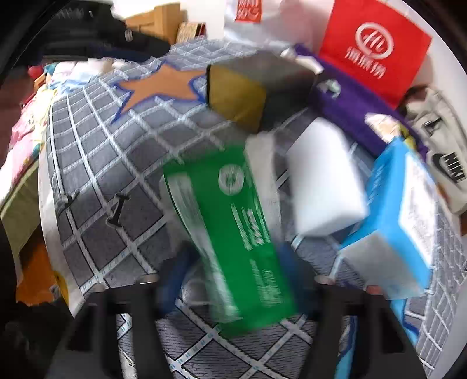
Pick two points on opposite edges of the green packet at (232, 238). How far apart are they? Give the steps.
Actual size ≈ 4.2 cm
Endpoints: (198, 250), (266, 227)
Size in the image = √((266 − 198)² + (250 − 227)²) = 72 px
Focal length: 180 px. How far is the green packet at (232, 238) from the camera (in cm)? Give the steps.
Depth = focal length × actual size / size in the image = 180 × 4.2 / 72 = 10.5 cm
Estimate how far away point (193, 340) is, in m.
0.092
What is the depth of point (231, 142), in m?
0.171
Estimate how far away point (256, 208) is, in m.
0.103
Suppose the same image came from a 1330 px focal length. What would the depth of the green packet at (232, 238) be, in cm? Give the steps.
Depth = focal length × actual size / size in the image = 1330 × 4.2 / 72 = 77.6 cm
